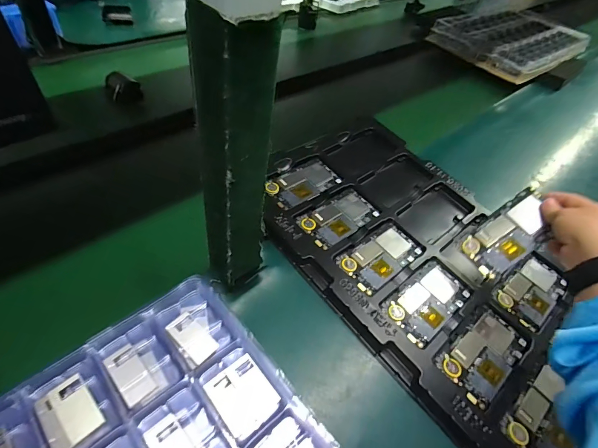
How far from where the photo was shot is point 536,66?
0.882 meters

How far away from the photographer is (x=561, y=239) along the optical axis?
0.367m

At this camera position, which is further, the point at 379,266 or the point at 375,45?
the point at 375,45

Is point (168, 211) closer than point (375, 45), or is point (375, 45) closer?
point (168, 211)

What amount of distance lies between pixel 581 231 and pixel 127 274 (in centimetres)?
58.4

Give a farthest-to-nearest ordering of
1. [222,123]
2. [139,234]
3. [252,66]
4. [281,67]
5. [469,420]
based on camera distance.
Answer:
1. [281,67]
2. [139,234]
3. [469,420]
4. [222,123]
5. [252,66]

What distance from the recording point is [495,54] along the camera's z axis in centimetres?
89.9

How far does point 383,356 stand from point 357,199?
0.787ft

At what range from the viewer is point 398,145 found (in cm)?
62.4

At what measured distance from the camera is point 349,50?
44.02 inches

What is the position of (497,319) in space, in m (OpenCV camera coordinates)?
(0.258, 0.124, 0.438)

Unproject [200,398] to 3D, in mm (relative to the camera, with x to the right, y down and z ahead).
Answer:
(-73, 130, 250)

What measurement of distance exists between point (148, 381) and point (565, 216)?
17.32 inches

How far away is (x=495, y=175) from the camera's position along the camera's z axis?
64.1 centimetres

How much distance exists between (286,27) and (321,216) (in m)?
0.806

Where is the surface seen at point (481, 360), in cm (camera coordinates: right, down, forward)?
(21.6, 16.1, 39.7)

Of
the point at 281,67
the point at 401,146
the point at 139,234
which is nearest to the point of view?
the point at 139,234

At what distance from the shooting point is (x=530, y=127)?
80.4 cm

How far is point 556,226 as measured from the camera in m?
0.375

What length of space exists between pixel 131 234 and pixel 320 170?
12.30 inches

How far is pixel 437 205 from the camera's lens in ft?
1.904

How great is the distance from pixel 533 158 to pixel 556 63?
453 mm

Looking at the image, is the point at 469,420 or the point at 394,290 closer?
the point at 469,420
